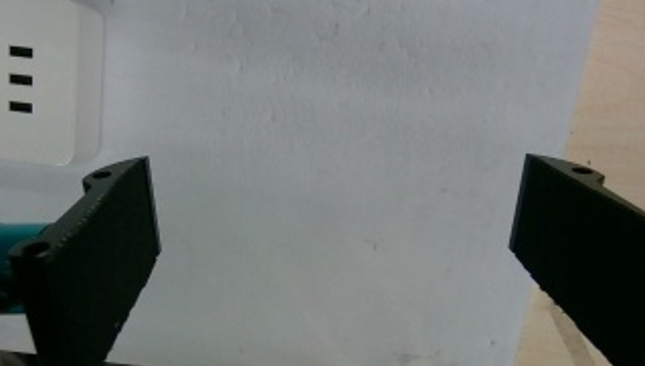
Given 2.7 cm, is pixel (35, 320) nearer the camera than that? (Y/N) N.
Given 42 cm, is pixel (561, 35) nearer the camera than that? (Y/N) Y.
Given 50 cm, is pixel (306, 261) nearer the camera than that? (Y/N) Y.
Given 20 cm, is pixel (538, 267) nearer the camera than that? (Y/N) Y.
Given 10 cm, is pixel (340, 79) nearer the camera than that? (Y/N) N.
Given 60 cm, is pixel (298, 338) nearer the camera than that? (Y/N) Y.
